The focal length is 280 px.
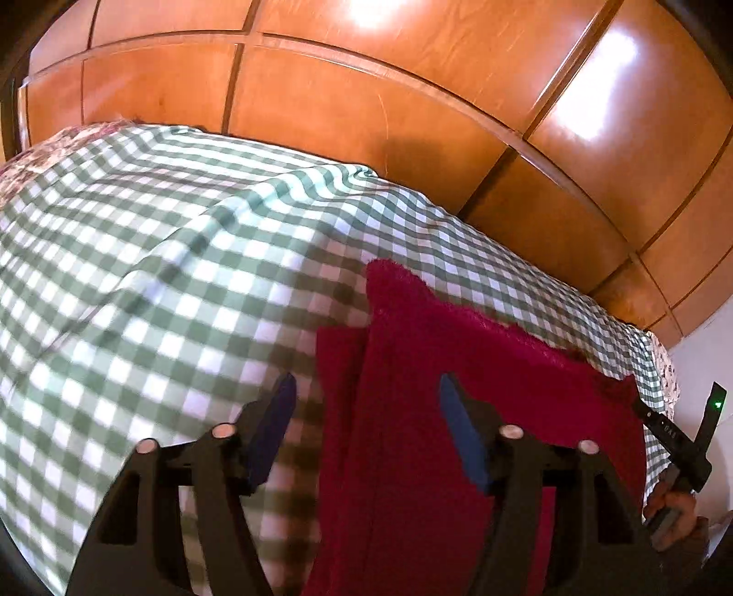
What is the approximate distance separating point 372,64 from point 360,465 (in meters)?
0.39

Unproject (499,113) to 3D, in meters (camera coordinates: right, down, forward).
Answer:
(0.177, -0.252, 0.271)

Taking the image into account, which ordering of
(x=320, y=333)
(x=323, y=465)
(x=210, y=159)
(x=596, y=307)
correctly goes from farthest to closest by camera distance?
(x=596, y=307) → (x=210, y=159) → (x=320, y=333) → (x=323, y=465)

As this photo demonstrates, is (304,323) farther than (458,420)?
Yes

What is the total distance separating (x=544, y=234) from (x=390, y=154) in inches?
11.66

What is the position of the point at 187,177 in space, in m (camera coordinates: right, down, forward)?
(-0.175, -0.130, 0.218)

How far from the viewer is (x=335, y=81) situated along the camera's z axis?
0.27 meters

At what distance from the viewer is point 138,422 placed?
4.32 inches

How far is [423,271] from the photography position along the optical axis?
0.830 ft

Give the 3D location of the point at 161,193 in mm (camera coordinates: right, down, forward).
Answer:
(-181, -102, 189)

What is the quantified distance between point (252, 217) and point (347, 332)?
0.12 metres

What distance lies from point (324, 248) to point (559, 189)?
38.2 cm

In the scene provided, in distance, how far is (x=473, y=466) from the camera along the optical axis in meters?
0.07

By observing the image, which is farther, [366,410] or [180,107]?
[180,107]

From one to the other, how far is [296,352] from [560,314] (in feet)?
1.16

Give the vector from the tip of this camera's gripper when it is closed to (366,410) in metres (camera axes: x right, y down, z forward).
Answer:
(0.002, 0.023, 0.023)

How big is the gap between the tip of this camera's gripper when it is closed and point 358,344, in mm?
49

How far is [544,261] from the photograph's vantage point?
45.2cm

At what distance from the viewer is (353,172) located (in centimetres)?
31.2

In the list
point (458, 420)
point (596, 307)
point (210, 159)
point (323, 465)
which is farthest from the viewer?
point (596, 307)

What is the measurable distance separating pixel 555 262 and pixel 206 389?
1.873 ft

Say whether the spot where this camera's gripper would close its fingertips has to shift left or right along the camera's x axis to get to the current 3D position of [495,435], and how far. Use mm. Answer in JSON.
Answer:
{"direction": "right", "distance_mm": 41}

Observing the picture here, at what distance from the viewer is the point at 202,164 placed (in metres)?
0.24

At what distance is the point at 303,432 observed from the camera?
0.485ft

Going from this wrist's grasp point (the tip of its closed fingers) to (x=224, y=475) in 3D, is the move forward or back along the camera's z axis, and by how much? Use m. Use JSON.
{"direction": "back", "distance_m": 0.074}

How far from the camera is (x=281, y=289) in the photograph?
188 mm

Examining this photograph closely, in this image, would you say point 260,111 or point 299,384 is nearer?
point 299,384
